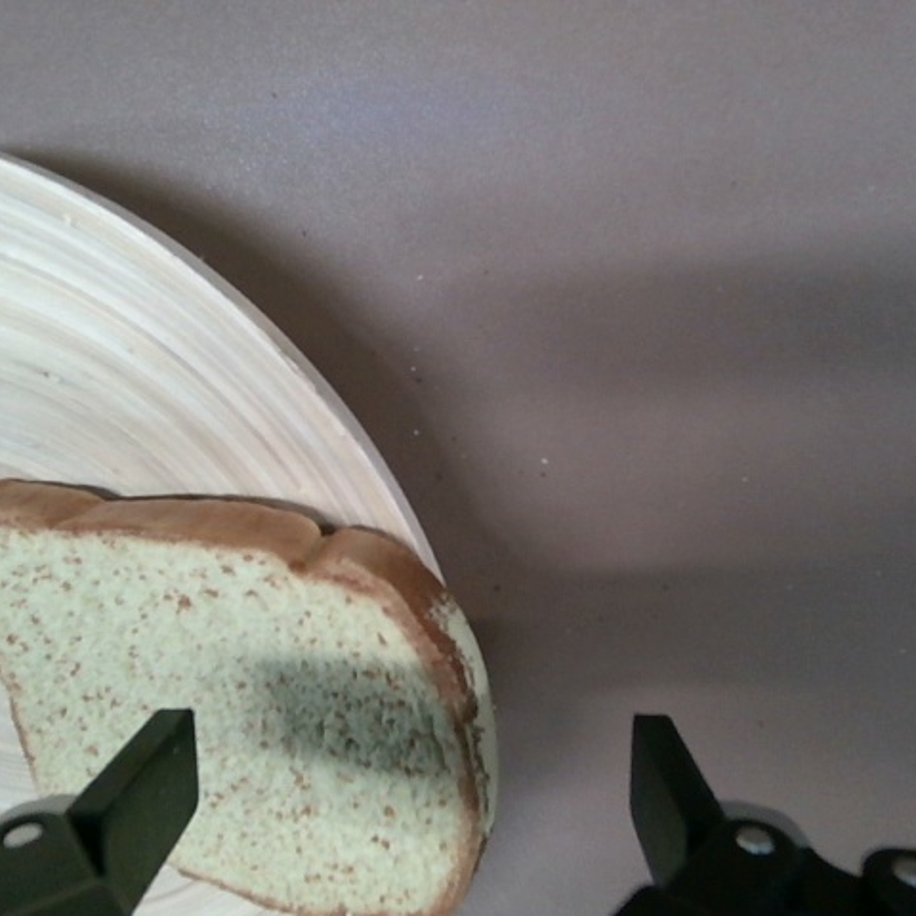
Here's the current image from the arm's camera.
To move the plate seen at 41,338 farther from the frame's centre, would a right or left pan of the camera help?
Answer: right
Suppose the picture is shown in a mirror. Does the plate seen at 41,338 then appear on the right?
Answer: yes
